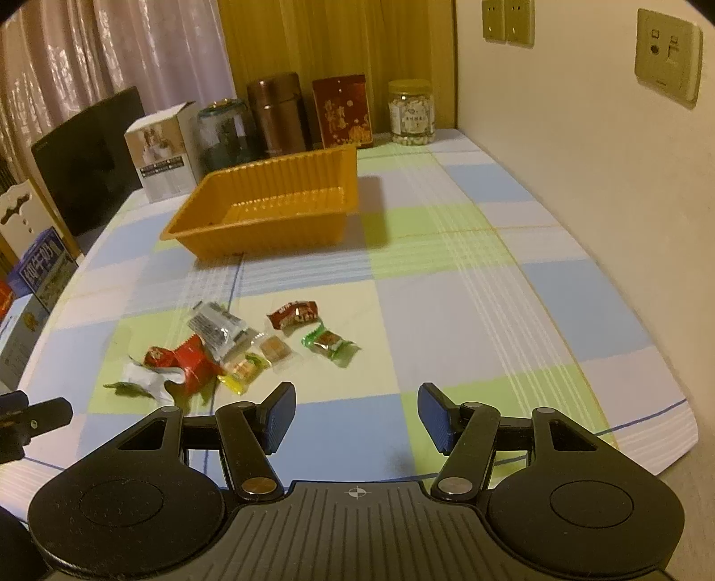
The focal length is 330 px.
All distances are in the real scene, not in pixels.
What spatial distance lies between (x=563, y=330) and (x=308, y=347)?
0.847 ft

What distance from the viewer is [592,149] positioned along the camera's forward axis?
12.23 inches

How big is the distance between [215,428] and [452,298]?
300 mm

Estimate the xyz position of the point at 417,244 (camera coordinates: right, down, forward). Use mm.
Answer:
(73, -82, 415)

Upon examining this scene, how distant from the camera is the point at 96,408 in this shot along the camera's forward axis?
28.0 centimetres

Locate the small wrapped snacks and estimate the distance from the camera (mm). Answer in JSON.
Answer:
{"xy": [274, 348], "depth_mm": 310}

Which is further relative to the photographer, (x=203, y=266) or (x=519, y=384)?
(x=203, y=266)

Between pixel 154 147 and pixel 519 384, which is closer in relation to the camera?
pixel 519 384

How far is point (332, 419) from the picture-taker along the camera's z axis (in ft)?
0.870

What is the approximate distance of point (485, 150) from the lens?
618 millimetres

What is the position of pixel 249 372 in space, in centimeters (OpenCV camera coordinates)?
(-10.2, 6.0, 29.5)

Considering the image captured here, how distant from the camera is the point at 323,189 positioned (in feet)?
1.772

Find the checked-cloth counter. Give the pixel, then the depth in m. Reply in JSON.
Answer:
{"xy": [447, 277], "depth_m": 0.367}

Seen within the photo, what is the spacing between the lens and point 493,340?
301 millimetres

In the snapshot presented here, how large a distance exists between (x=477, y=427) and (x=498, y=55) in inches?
25.42

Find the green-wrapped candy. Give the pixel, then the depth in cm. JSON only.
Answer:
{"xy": [331, 343], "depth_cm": 30.4}

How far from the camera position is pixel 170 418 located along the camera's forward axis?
7.8 centimetres

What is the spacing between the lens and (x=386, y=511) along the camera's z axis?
0.051 metres

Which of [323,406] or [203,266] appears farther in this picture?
[203,266]

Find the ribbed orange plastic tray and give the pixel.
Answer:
(268, 210)

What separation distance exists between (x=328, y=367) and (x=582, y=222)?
1.262 ft
